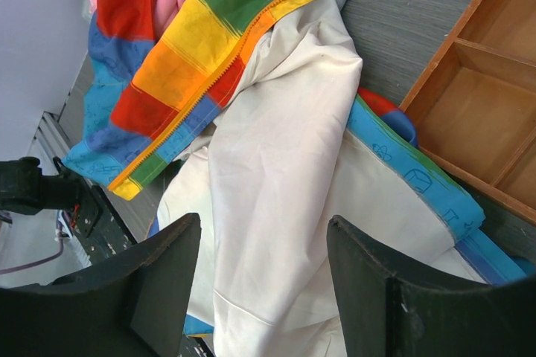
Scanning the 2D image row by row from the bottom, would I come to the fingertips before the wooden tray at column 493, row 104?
Yes
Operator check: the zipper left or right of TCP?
Left
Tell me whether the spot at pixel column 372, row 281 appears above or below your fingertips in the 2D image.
Below
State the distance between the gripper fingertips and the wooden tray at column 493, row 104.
235 mm
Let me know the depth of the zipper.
356 mm
